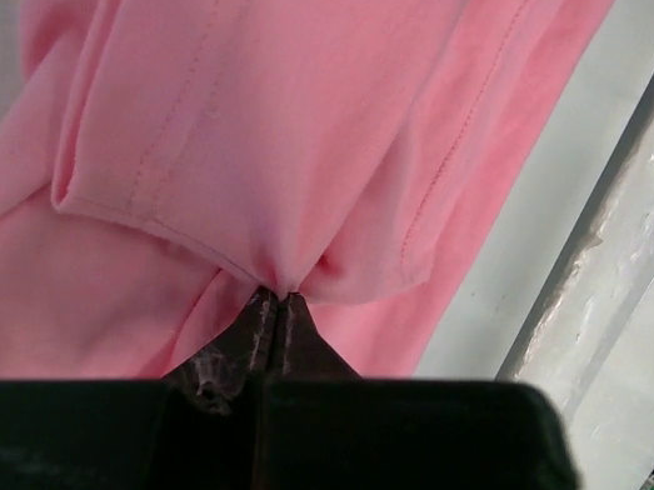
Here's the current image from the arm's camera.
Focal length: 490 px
Depth comparison of the point at (538, 203) and the pink t-shirt at (275, 130): the farther is the point at (538, 203).
Along the camera's viewing axis, the point at (603, 485) is 57 cm out.
Taking the point at (378, 88) as the reference, the point at (479, 324) is farther away by 13 cm.
